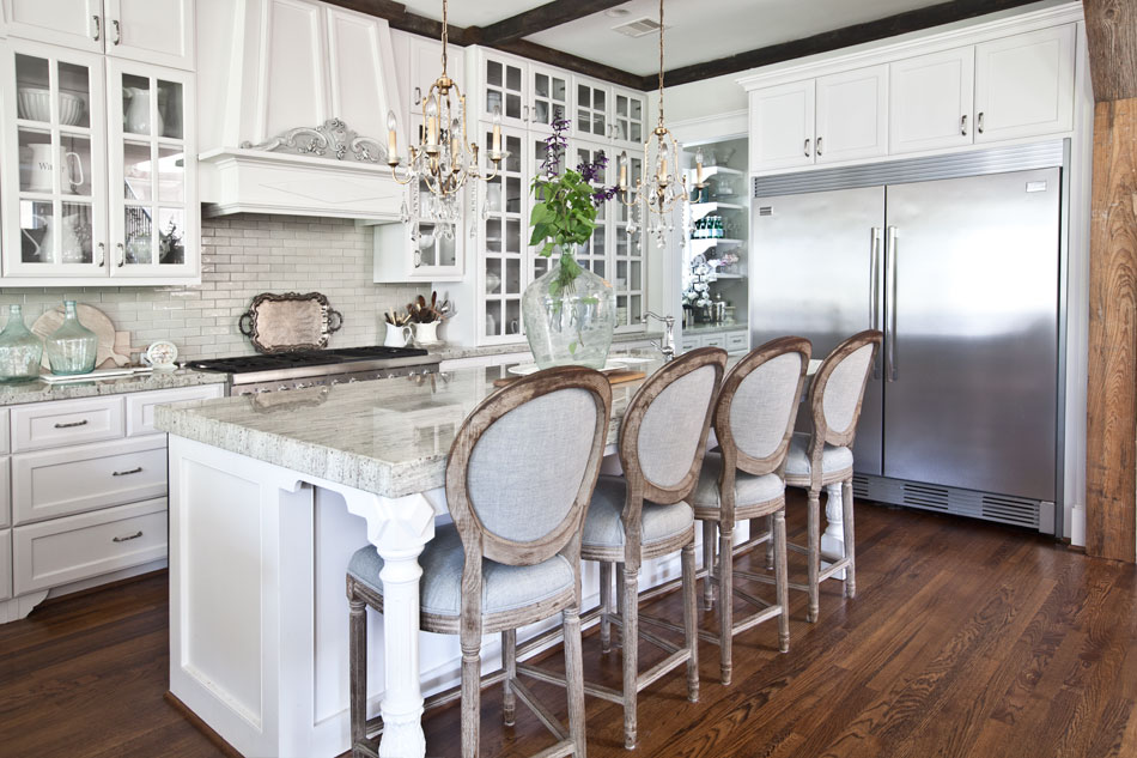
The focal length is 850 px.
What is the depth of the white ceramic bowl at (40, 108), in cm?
336.5
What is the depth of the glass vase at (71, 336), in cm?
349.2
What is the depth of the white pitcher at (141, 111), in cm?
365.2
